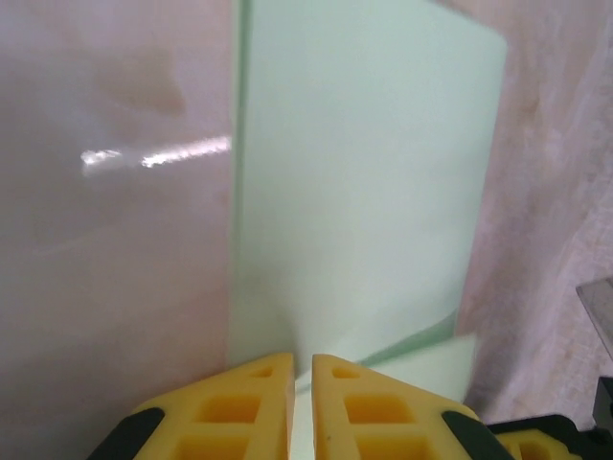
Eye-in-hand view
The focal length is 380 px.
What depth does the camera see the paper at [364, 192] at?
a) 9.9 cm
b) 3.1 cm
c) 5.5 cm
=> a)
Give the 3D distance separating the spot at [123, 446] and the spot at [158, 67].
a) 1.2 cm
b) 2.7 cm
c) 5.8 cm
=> c)
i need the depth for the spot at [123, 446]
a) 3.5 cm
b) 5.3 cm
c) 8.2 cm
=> b)
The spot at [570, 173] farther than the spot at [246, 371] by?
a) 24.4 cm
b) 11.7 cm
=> b)
